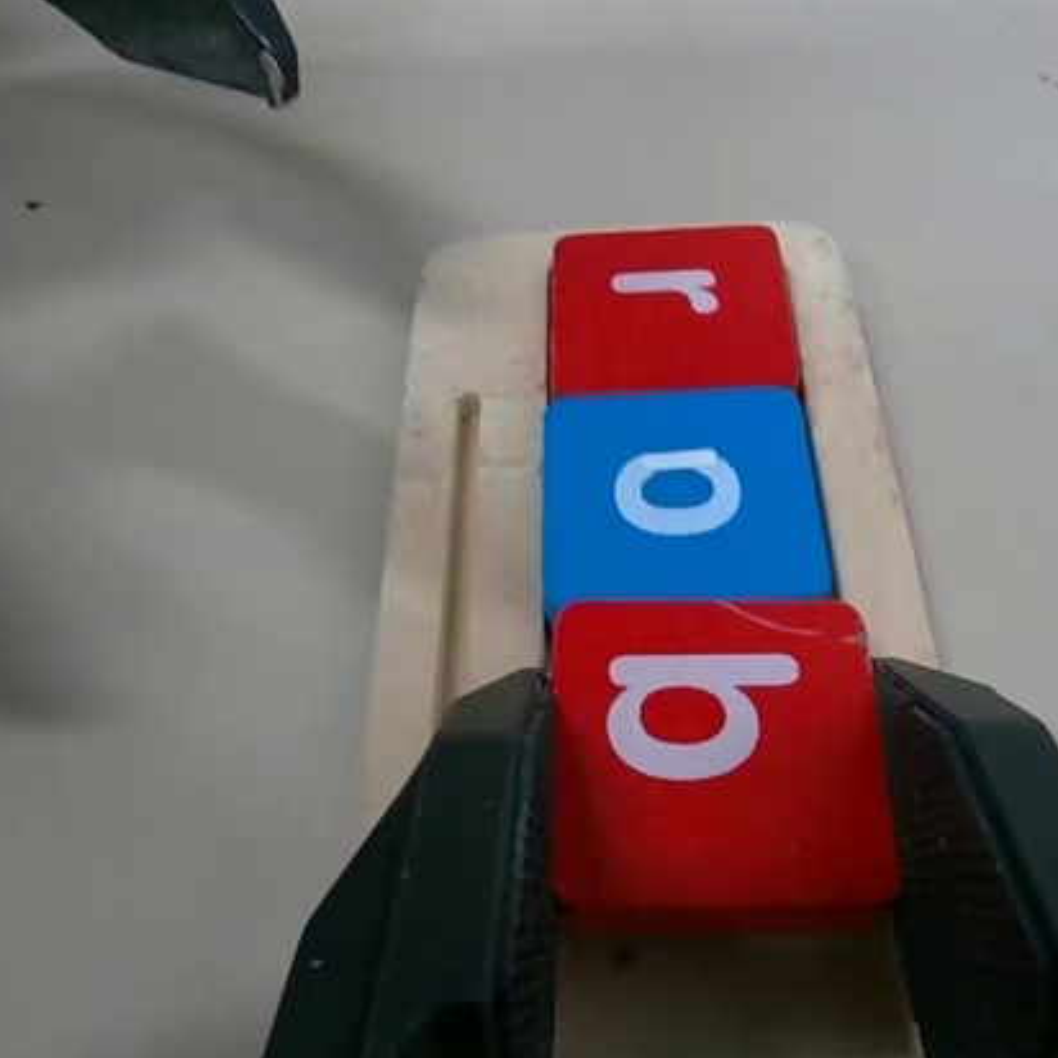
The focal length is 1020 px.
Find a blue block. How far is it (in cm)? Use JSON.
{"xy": [681, 494], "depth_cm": 11.5}
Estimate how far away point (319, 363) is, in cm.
14.2
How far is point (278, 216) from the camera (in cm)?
15.9
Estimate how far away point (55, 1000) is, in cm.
9.7
